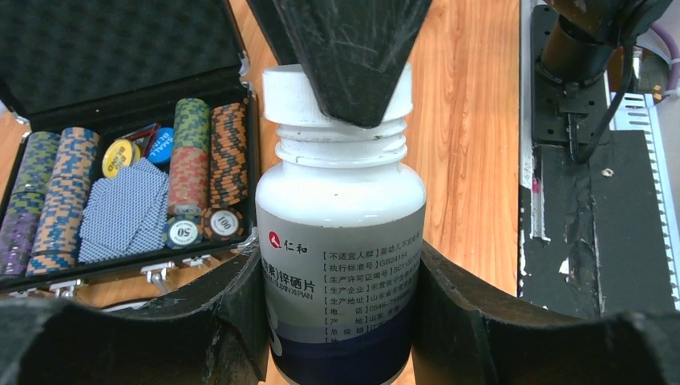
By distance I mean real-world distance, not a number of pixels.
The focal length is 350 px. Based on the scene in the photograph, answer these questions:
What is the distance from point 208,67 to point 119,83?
4.39 inches

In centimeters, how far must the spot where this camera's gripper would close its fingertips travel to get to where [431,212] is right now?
21.4

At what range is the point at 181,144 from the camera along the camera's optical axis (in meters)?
0.37

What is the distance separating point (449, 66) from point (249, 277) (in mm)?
401

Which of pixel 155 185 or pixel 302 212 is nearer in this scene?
pixel 302 212

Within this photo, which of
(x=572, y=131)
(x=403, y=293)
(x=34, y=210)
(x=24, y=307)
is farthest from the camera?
(x=34, y=210)

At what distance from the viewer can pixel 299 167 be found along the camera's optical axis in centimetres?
8.5

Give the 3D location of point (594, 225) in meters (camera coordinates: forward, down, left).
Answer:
(0.314, 0.027, -0.227)

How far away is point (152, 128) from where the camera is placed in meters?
0.41

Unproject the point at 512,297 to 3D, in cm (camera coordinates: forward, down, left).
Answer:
(8.2, 2.4, -4.0)

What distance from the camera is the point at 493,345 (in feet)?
0.19

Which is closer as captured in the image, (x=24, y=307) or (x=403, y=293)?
(x=24, y=307)

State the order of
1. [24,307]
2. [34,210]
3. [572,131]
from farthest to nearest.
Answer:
1. [34,210]
2. [572,131]
3. [24,307]

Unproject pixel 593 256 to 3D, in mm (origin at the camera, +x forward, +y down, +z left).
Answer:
(305, 54, -220)

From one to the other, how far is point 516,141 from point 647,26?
0.443ft

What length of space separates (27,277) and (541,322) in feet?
1.46

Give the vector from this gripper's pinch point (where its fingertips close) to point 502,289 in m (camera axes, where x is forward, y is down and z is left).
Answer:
(0.157, 0.066, -0.140)

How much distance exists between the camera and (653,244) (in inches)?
11.81

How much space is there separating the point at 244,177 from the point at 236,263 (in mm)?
270

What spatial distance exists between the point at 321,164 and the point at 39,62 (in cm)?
49.2

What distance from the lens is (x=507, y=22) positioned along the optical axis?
0.43 meters

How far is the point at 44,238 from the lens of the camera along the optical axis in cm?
34.5

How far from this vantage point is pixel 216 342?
0.07m

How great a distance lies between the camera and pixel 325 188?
82mm

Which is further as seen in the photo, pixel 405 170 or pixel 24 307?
pixel 405 170

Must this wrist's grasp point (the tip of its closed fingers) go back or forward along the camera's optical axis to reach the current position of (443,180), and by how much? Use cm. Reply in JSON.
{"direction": "forward", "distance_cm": 20.8}

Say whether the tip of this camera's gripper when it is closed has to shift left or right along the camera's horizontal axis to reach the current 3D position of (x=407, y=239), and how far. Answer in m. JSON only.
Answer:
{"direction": "right", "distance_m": 0.017}
